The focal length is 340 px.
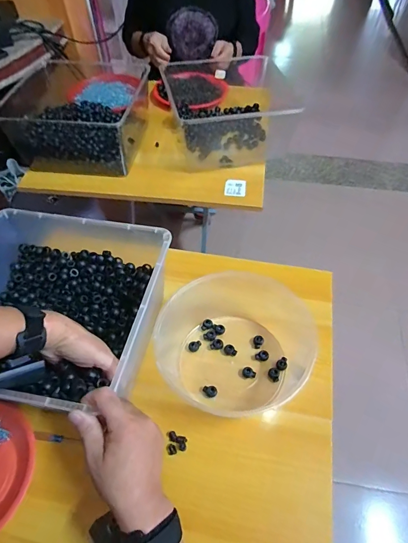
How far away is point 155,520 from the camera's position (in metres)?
0.32

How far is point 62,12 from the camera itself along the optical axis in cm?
128.1

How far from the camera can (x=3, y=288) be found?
0.60 metres

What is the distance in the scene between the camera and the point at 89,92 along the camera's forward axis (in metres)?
1.10

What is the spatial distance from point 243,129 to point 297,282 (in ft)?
1.74

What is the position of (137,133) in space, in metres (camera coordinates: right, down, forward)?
(-0.178, -0.366, 0.961)

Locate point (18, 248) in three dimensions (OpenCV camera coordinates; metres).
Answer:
(-0.329, -0.037, 0.617)

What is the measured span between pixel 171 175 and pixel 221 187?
0.437 feet

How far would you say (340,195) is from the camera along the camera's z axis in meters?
1.53

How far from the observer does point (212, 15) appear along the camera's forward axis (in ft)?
3.87

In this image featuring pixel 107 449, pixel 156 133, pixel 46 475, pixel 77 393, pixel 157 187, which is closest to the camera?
pixel 107 449

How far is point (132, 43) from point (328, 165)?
3.231 feet

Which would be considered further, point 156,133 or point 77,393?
point 156,133

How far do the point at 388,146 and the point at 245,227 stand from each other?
1.59m

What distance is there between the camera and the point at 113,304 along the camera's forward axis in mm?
579

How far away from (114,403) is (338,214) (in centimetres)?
143.0

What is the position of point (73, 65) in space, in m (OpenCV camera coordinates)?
(-0.479, -0.749, 1.344)

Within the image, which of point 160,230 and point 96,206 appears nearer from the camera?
point 160,230

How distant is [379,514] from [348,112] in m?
2.43

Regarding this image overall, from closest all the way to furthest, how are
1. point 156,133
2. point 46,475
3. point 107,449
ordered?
point 107,449
point 46,475
point 156,133

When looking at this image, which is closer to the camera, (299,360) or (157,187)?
(299,360)

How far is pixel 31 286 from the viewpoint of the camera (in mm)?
596

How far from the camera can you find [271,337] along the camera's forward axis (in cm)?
56.7
